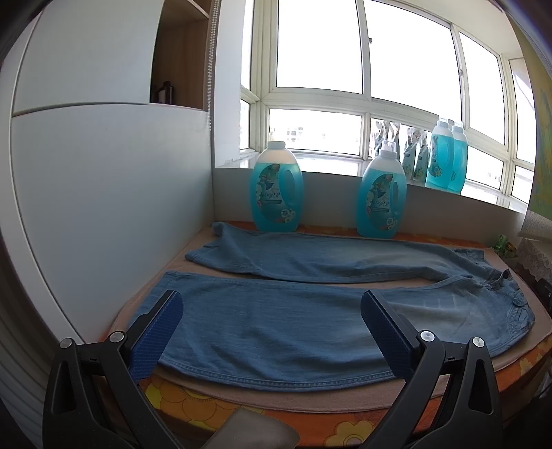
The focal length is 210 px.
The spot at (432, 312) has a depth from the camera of 31 cm.
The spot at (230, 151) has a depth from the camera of 80 cm.
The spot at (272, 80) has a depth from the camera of 114 cm.
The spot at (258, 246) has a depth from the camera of 56 cm.
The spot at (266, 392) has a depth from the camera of 20 cm.
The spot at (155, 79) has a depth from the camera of 55 cm.
